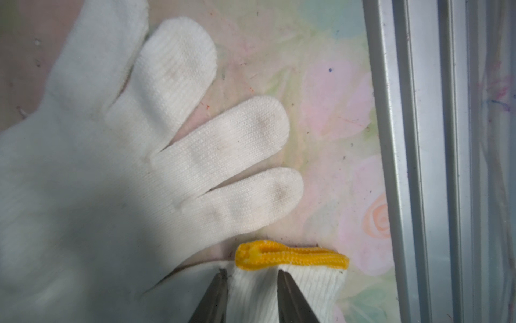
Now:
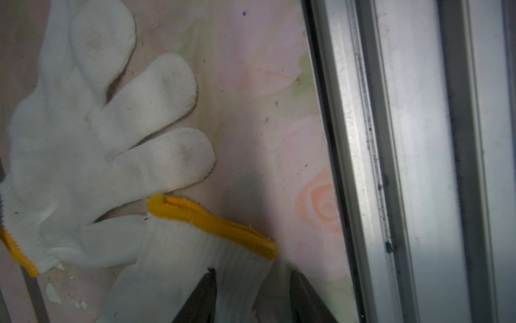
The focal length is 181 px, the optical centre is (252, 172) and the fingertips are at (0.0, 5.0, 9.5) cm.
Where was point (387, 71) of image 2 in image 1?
[419, 126]
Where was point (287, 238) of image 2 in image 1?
[355, 249]
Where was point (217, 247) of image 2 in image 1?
[313, 274]
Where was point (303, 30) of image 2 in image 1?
[372, 91]
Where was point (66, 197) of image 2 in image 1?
[111, 262]
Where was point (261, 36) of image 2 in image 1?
[343, 91]
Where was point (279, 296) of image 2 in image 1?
[347, 297]
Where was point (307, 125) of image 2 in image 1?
[372, 162]
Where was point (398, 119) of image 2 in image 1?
[422, 157]
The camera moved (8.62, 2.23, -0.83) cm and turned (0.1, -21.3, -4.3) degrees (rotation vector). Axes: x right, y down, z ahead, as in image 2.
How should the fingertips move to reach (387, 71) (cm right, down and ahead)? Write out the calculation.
In image 1: (419, 126)
Lens distortion: small
With the camera's turn undone = (419, 126) rotated by (-0.1, 21.3, 4.3) degrees = (630, 120)
Parallax in x = 630 - 387 = 243 px
Pixels from centre = 630 - 252 = 378 px
Depth = (focal length * move right - pixels from centre * move ahead) / parallax = (181 * 8.62 - 378 * (-0.83)) / 243 = (1560.22 - (-313.74)) / 243 = 1873.96 / 243 = 7.7 cm
Right of the camera: about 5.8 cm
Down from the camera: about -4.1 cm
From the fingertips = (right, down, depth) - fingertips = (5.8, -4.1, 7.7) - (0.0, 5.0, 9.5) = (5.8, -9.1, -1.8) cm
Is that point where the fingertips would close? no
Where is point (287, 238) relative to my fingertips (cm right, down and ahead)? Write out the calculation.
In image 1: (355, 249)
Lens distortion: small
With the camera's turn undone = (355, 249) rotated by (-0.1, 21.3, 4.3) degrees = (465, 291)
Parallax in x = 465 - 287 = 178 px
Pixels from centre = 465 - 252 = 213 px
Depth = (focal length * move right - pixels from centre * move ahead) / parallax = (181 * 8.62 - 213 * (-0.83)) / 178 = (1560.22 - (-176.79)) / 178 = 1737.01 / 178 = 9.8 cm
Right of the camera: about 1.9 cm
Down from the camera: about 3.3 cm
From the fingertips = (right, down, depth) - fingertips = (1.9, 3.3, 9.8) - (0.0, 5.0, 9.5) = (1.9, -1.7, 0.3) cm
Is that point where the fingertips would close? maybe
